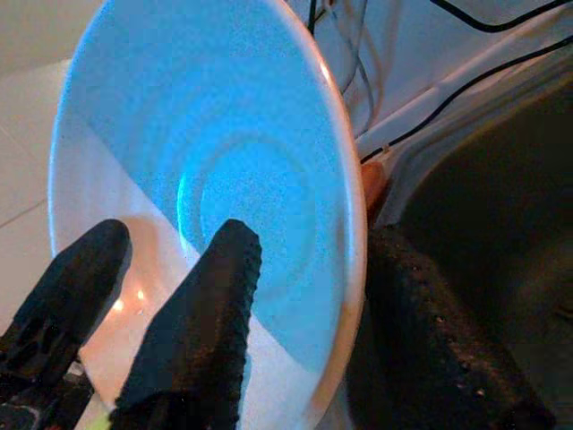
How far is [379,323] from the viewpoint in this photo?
3.05 inches

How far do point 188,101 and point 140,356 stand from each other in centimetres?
12.1

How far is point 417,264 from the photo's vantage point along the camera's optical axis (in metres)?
0.075

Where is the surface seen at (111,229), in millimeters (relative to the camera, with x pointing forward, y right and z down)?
(184, -90, 10)

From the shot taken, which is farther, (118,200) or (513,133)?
(513,133)

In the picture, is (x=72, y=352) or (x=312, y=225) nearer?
(x=312, y=225)

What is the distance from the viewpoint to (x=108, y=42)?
143 millimetres

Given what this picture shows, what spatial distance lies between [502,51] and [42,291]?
1.571 ft

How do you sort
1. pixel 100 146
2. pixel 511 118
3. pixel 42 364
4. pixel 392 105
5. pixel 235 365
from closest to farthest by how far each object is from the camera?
pixel 235 365 < pixel 42 364 < pixel 100 146 < pixel 511 118 < pixel 392 105

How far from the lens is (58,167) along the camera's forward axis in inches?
7.07

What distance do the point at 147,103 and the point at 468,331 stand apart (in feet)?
0.514

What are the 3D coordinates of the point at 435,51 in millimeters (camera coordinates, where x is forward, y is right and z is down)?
(435, 184, -195)

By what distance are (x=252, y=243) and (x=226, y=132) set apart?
0.256 feet

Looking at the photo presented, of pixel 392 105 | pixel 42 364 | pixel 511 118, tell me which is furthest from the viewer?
pixel 392 105

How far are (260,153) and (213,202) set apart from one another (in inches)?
1.64

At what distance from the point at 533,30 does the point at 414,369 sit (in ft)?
1.469

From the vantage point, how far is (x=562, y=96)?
12.62 inches

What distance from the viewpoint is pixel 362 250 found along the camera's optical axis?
0.069 metres

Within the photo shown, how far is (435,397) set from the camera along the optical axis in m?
0.060

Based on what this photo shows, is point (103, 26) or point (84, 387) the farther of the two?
point (84, 387)

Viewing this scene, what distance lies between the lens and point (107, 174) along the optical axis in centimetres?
18.6

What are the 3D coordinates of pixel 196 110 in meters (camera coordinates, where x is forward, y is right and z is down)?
(0.157, -0.039, -0.044)

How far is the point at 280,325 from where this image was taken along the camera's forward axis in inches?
5.27
